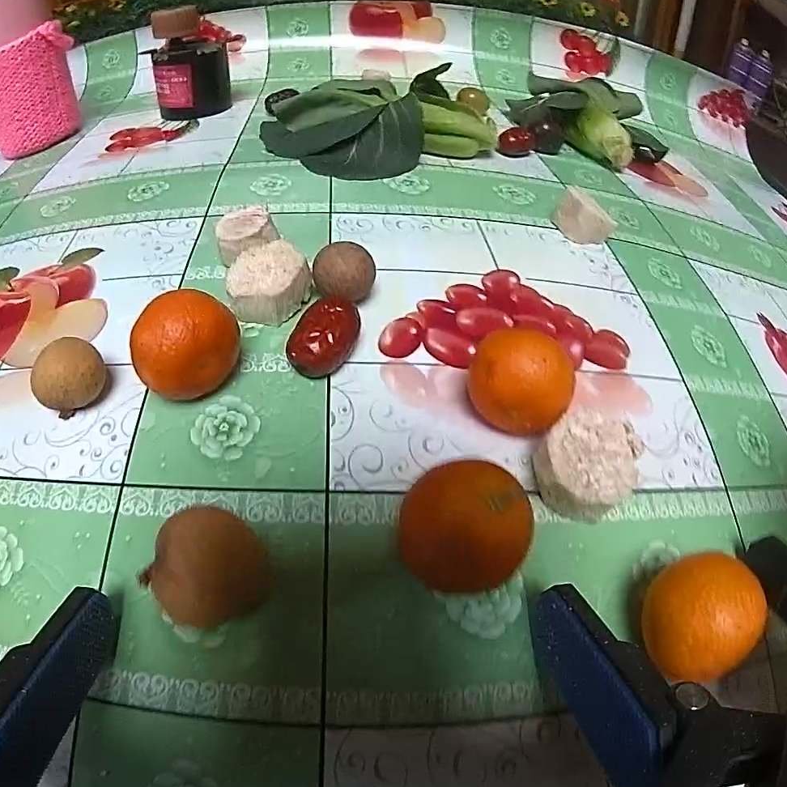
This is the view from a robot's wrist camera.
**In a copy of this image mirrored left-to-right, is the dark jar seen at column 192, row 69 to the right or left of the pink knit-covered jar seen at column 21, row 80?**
Left

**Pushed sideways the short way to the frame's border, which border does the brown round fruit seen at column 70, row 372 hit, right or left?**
Left

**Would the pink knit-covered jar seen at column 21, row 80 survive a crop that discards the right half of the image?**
Yes

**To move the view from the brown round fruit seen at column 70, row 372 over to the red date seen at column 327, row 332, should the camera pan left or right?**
Right

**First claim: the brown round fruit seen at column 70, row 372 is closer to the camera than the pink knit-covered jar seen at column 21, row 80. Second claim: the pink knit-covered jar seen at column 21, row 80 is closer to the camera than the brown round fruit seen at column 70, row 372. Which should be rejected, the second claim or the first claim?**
The second claim

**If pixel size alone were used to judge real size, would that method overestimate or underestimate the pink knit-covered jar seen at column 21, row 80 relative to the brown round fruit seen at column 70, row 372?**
Underestimate

